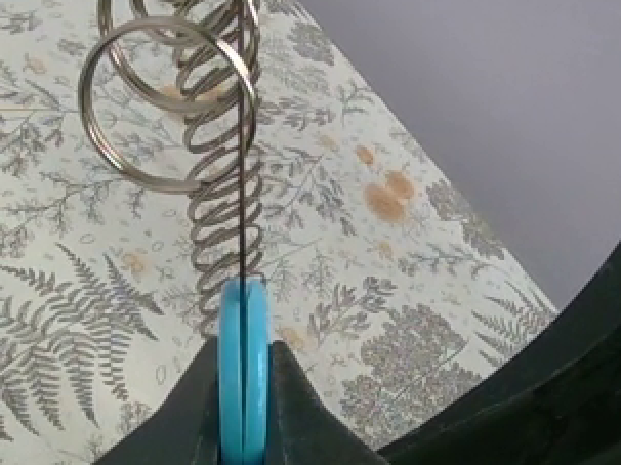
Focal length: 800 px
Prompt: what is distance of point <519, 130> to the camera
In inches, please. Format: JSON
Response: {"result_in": 29.4}

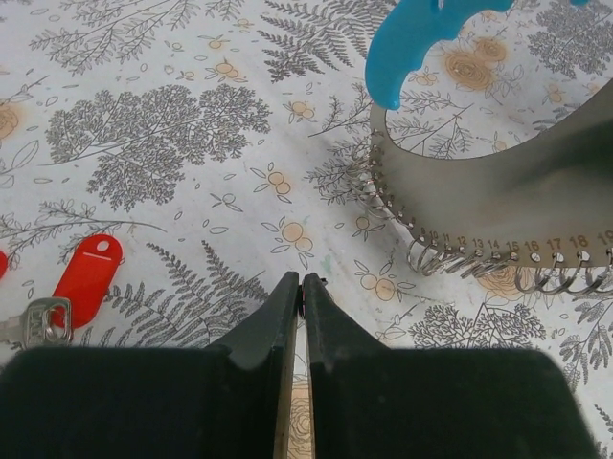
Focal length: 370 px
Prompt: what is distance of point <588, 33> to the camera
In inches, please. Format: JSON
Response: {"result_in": 14.1}

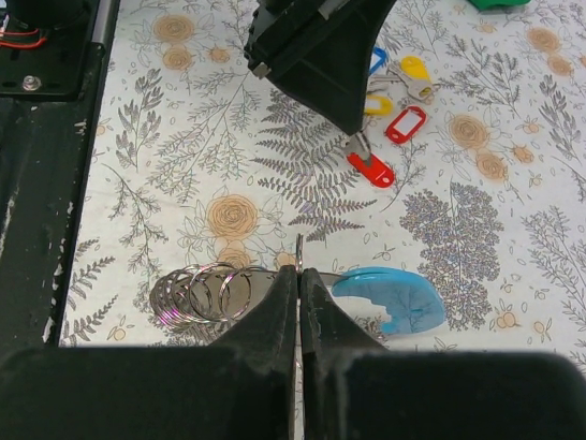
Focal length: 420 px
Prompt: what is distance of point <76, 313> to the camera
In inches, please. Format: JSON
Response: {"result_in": 11.3}

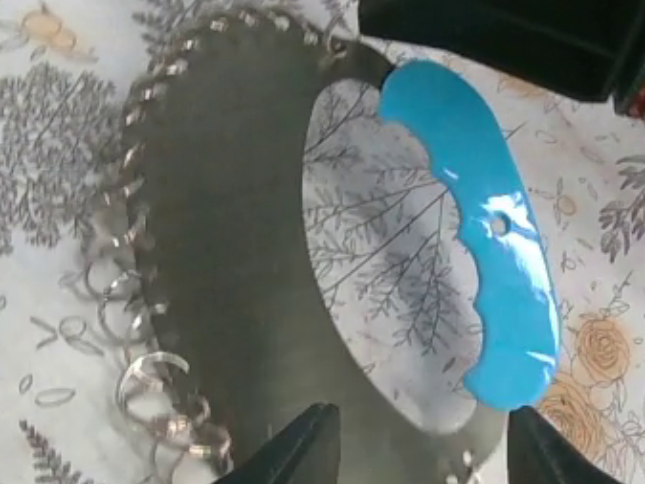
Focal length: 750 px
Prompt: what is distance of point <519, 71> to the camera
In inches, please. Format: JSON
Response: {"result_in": 9.2}

